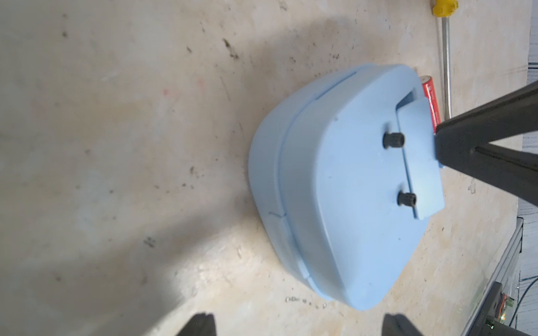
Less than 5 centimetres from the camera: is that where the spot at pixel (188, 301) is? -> nope
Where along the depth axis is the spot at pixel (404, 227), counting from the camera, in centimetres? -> around 12.3 centimetres
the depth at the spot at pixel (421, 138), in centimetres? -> around 11.6 centimetres
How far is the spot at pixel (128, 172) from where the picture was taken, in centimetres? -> around 9.0 centimetres
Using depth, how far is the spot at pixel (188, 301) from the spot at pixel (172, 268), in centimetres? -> around 1.5 centimetres
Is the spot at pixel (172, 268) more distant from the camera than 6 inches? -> nope
